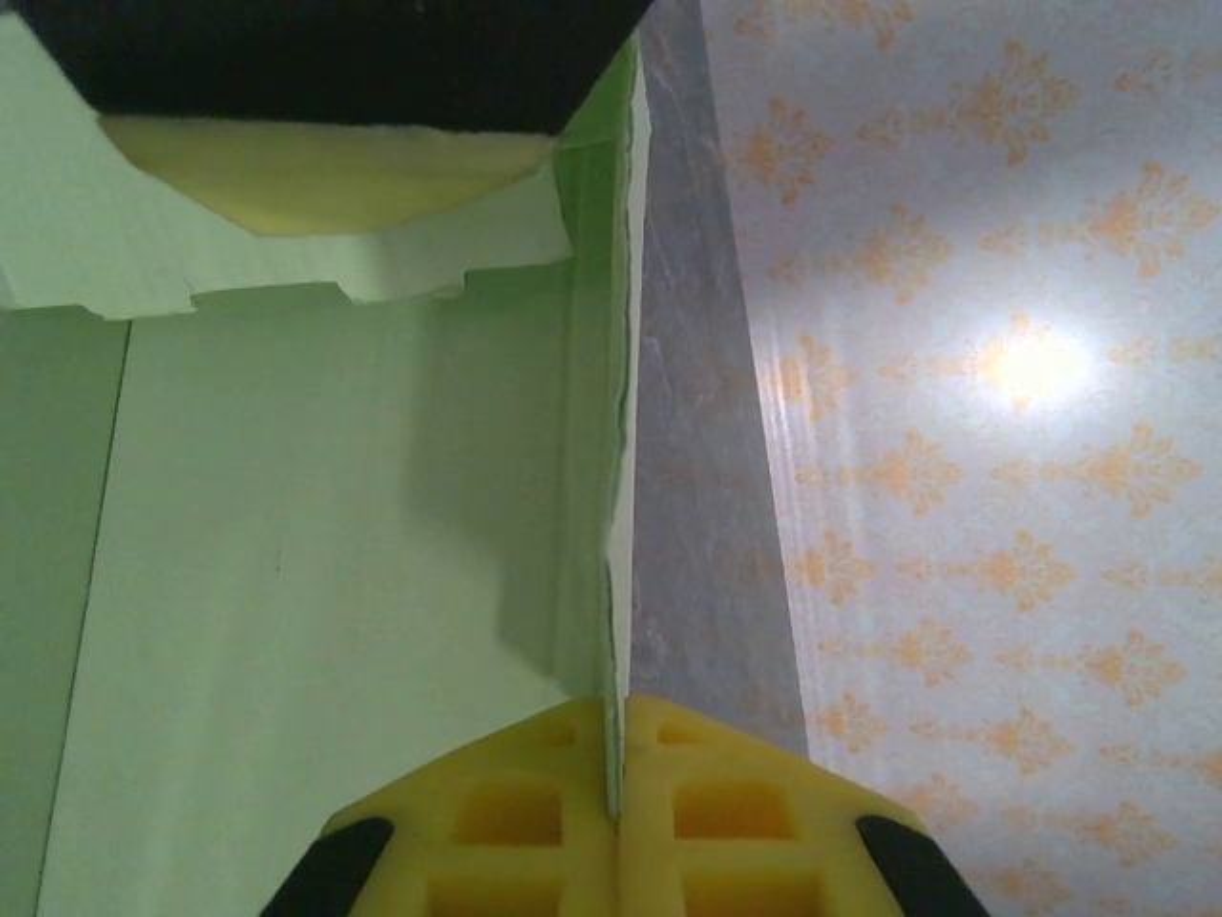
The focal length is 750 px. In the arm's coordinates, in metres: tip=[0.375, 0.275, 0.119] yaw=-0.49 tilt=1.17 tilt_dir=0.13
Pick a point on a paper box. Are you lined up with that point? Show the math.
Paper box: pixel (327, 575)
Where the gripper would land, going straight down: (147, 667)
Error right in the image ≈ 0.020 m
Error up in the image ≈ 0.018 m
Image right, in the arm's axes = (cos(yaw), sin(yaw)) = (cos(-0.49), sin(-0.49)) = (0.882, -0.471)
Image up, in the arm's axes = (-sin(yaw), cos(yaw)) = (0.471, 0.882)
Move = error right × image right + error up × image up = 0.020 × (0.882, -0.471) + 0.018 × (0.471, 0.882) = (0.026, 0.006) m
Goal = tip + move = (0.375, 0.275) + (0.026, 0.006) = (0.401, 0.281) m
Length of the move = √(0.026² + 0.006²) = 0.027 m
Lined up (within 0.02 m)? 0.027 ≥ 0.02, so no
